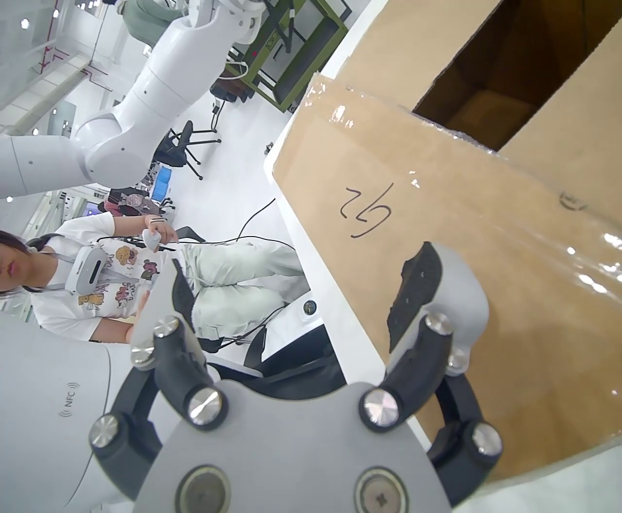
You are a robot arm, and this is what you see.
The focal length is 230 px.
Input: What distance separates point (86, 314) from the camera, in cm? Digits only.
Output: 67.2
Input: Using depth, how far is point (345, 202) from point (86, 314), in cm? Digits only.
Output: 88.0
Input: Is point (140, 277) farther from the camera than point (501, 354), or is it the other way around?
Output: point (140, 277)
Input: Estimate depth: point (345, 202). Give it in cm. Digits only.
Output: 18.6
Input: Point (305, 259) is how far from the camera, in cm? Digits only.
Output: 45.2
